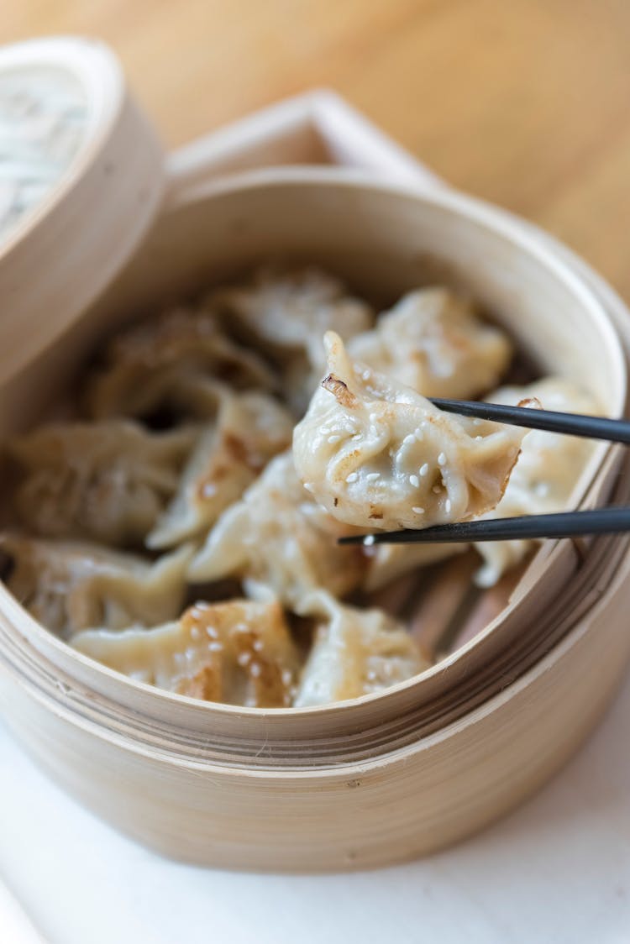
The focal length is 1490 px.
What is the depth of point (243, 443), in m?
0.535
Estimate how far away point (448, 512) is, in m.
0.402
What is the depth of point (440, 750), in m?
0.408
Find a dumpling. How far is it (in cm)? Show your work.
Location: (396, 452)
Opposite edges: (302, 420), (505, 486)
Size in the image = √((505 - 302)² + (486 - 420)²) = 213 px
Actual size ≈ 5.8 cm
Depth = focal length × actual size / size in the image = 1490 × 5.8 / 213 = 40.6 cm
